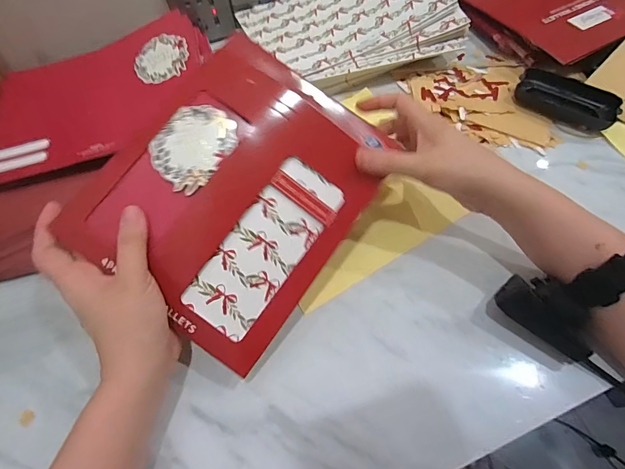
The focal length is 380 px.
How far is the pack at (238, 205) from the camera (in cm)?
31.3
